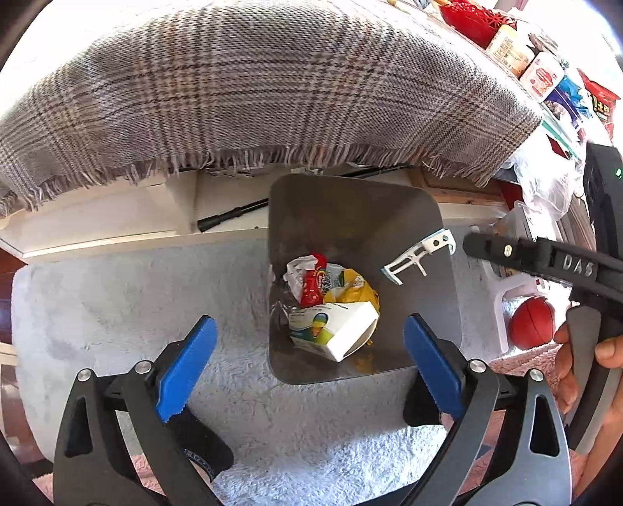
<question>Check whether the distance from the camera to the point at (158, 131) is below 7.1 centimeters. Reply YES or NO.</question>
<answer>NO</answer>
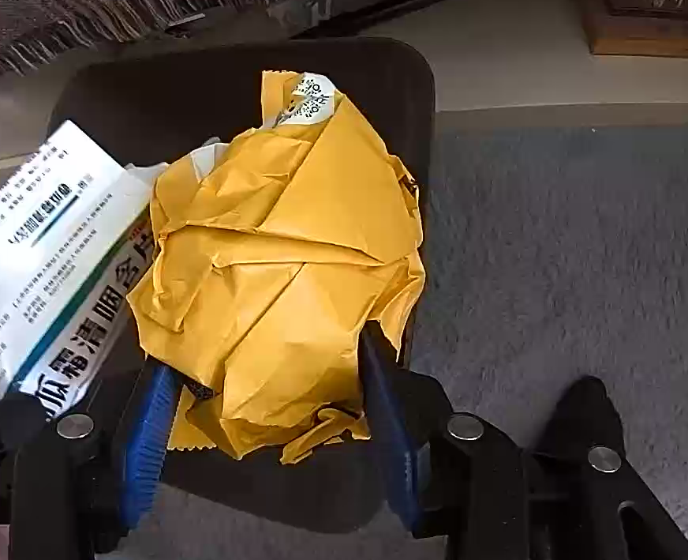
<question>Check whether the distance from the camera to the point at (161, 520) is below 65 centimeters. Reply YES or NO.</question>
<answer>YES</answer>
